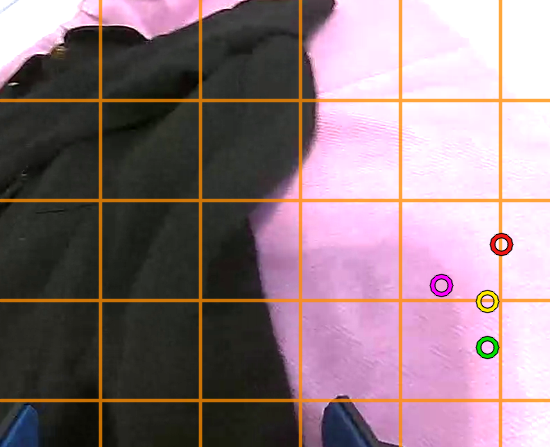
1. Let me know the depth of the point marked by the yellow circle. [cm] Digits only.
12.4
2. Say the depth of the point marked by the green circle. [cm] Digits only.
11.5
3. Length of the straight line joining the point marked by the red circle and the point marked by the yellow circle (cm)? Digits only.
2.3
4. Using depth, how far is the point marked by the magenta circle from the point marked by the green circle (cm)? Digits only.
2.6
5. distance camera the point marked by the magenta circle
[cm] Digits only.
13.4
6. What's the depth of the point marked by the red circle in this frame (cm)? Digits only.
13.6
